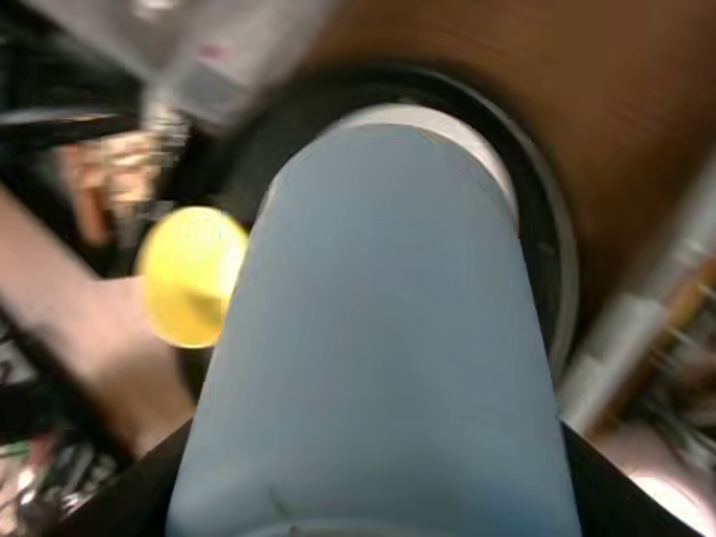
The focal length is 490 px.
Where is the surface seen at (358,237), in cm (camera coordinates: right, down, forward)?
(0.0, -0.5, 8.3)

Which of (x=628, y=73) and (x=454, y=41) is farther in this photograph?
(x=454, y=41)

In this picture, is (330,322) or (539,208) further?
(539,208)

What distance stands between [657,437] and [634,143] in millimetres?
195

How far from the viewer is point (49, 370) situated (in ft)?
1.776

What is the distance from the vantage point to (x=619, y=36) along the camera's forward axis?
0.340m

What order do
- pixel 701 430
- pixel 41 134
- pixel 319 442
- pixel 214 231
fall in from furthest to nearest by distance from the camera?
pixel 214 231 → pixel 701 430 → pixel 41 134 → pixel 319 442

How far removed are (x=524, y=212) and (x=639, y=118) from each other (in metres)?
0.098

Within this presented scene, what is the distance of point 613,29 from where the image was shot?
34.2 cm

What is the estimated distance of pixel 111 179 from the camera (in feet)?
1.689

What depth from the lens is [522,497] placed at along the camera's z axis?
0.202 ft

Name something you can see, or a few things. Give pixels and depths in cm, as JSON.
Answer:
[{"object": "yellow bowl", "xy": [193, 276], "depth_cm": 46.4}]

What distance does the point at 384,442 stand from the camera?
0.199 ft

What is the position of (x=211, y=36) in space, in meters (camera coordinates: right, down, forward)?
(-0.110, -0.174, 0.361)

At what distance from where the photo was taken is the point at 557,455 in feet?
0.234

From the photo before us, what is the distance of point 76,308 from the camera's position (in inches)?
21.33

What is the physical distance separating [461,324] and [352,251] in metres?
0.022

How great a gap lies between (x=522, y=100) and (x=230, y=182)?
269 mm
